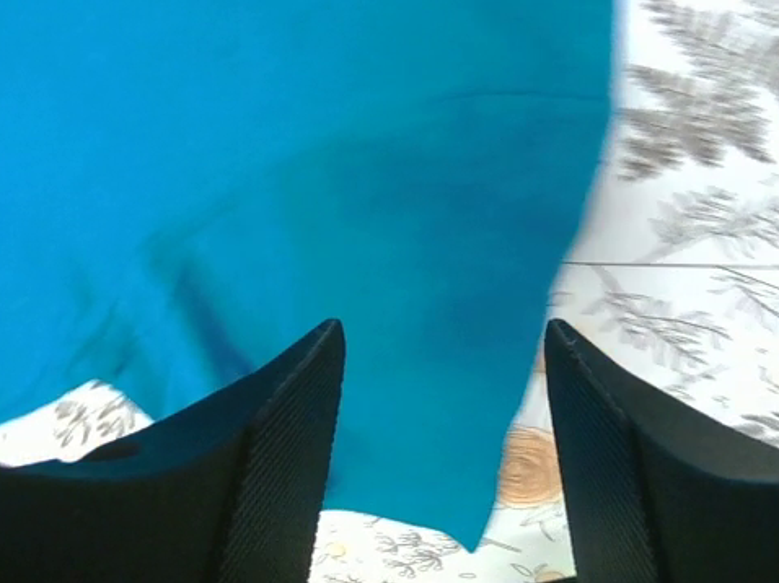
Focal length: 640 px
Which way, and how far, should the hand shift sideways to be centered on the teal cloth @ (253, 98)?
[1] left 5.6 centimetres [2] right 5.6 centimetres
[1] left 5.6 centimetres
